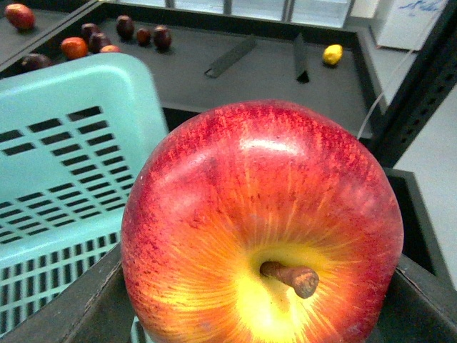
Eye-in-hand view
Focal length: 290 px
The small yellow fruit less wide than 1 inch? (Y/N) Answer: N
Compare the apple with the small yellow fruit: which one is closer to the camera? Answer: the apple
